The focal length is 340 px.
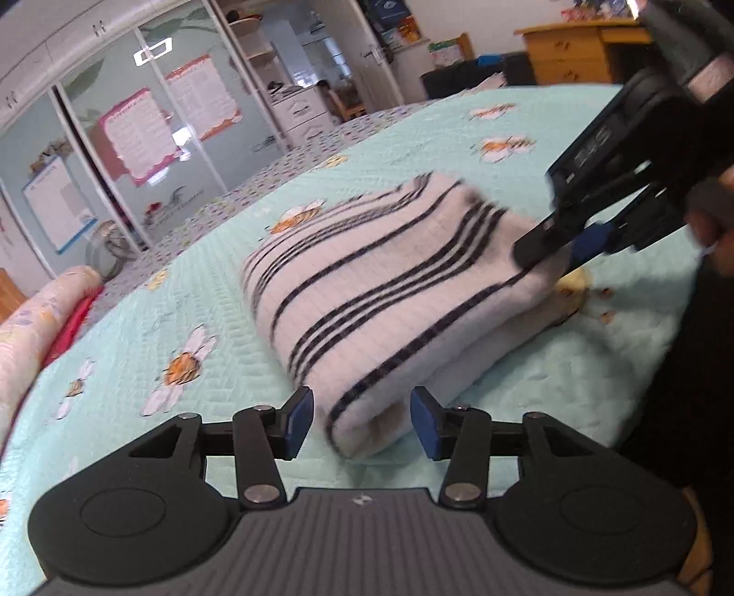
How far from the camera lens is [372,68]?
2.38 meters

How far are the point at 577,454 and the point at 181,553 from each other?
0.09m

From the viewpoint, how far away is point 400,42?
7.257 feet

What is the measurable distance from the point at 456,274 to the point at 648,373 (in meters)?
0.13

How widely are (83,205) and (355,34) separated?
2.52 metres

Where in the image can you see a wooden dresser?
(583, 51)

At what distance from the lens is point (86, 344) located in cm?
65.7

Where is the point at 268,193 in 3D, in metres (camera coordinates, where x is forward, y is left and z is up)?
(0.965, 0.282, 0.356)

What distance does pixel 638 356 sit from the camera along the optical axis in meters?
0.14

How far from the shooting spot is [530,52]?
1.09 m

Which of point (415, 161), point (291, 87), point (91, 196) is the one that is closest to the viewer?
point (415, 161)

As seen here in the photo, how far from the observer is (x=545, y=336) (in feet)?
0.61

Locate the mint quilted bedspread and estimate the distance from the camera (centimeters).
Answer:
[574, 367], 16.2 centimeters

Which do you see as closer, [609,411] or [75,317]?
[609,411]

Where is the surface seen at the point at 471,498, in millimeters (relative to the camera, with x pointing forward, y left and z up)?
(57, -21, -37)

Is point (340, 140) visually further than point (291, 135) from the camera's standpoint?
No

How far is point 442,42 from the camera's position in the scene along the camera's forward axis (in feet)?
6.04

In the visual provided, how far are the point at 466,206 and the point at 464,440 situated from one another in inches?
7.01

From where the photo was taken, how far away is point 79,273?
117.9cm
